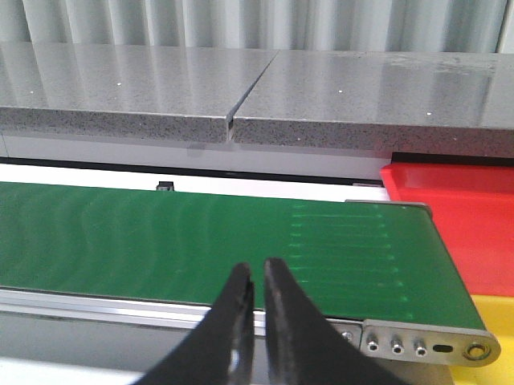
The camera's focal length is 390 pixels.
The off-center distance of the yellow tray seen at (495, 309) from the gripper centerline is 18.9 centimeters to the right.
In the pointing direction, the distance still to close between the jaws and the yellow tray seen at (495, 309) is 16.8 centimeters.
